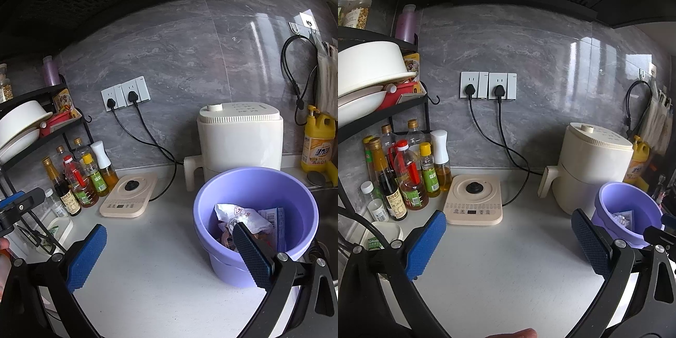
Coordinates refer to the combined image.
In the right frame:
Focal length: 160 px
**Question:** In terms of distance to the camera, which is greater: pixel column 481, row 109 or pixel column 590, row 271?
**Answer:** Pixel column 481, row 109

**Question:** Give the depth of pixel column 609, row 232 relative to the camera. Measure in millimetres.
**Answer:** 240 millimetres

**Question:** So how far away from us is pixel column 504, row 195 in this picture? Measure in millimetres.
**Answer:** 535 millimetres

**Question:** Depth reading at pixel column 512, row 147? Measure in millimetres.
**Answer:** 560 millimetres

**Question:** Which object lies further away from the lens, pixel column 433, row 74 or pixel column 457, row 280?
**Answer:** Pixel column 433, row 74

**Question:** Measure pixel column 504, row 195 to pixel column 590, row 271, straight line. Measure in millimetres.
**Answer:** 361 millimetres

